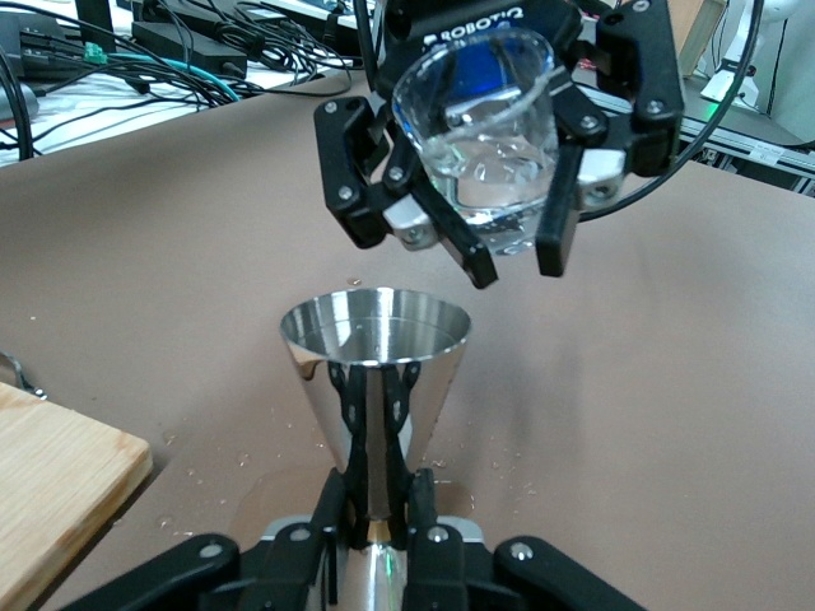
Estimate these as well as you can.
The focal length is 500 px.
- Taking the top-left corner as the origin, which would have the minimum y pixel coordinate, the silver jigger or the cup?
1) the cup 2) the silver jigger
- 1
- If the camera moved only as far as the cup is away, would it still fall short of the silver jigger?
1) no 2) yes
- 1
